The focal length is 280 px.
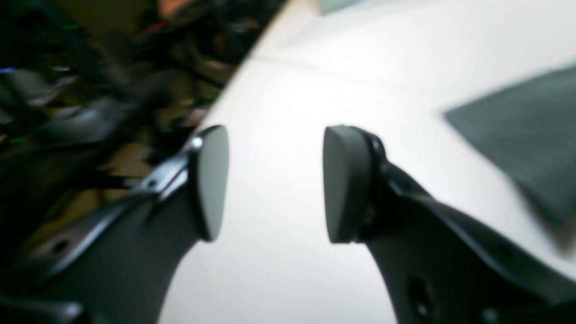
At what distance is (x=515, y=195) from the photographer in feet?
0.70

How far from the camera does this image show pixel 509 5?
0.37 meters

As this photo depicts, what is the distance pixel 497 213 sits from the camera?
0.21 metres

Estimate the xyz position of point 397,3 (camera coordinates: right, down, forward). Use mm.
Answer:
(214, -312, 546)

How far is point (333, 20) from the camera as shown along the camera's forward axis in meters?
0.64

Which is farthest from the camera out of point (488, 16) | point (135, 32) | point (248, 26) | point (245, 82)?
point (135, 32)

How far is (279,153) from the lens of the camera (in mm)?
395

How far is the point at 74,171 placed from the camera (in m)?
0.52

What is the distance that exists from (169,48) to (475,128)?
4.137ft

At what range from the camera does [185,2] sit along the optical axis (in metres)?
1.26

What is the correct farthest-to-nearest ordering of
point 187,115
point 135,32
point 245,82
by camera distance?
point 135,32 → point 187,115 → point 245,82

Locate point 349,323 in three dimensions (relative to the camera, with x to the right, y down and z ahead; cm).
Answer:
(4.6, 12.0, 20.9)

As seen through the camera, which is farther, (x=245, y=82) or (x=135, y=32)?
(x=135, y=32)

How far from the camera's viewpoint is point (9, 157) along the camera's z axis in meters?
0.74

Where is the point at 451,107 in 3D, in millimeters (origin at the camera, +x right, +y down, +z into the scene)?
(174, -58, 301)

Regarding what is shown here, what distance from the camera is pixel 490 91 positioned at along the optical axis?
0.29 m

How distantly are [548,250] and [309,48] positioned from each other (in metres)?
0.53

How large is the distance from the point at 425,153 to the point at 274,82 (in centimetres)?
36.9

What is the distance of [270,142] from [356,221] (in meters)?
0.34

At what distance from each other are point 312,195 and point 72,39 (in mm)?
636

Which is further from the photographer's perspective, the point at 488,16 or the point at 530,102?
the point at 488,16

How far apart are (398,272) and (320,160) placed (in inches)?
10.48

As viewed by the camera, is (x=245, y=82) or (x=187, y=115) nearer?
(x=245, y=82)
